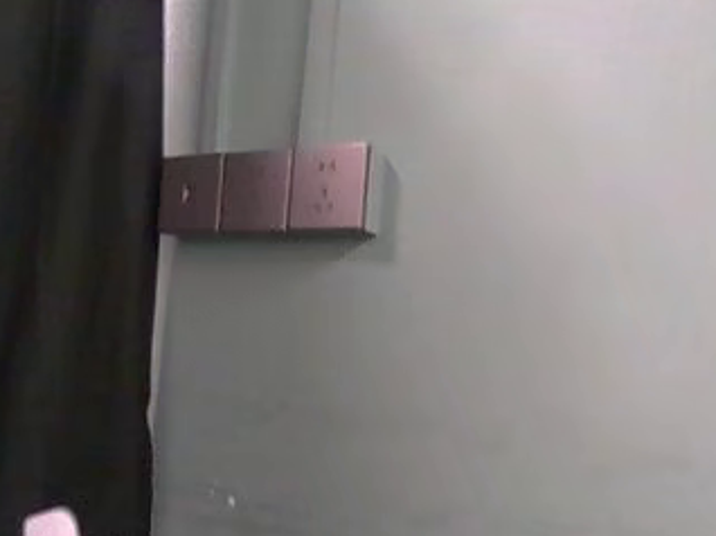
(1) How far is the spot at pixel (57,289) away from the spot at pixel (611,179)? Use inches.
Solution: ~22.5 in
(2) What's the straight distance from the spot at pixel (120,361) over to the spot at pixel (79,124)? Use inches.
Solution: ~10.3 in
(3) Would the spot at pixel (557,347) be farther from the viewpoint than the spot at pixel (79,124)? Yes or no?
Solution: No
(4) hey which is further back, the spot at pixel (57,289) or the spot at pixel (604,476)
Solution: The spot at pixel (57,289)
